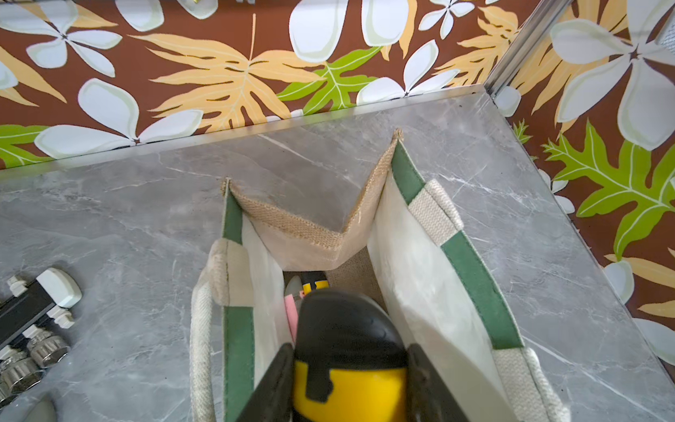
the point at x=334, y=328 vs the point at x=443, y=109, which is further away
point at x=443, y=109
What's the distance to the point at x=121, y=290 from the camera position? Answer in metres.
0.363
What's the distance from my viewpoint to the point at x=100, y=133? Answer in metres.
0.427
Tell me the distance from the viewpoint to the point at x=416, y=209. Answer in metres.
0.213
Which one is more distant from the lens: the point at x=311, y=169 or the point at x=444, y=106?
point at x=444, y=106
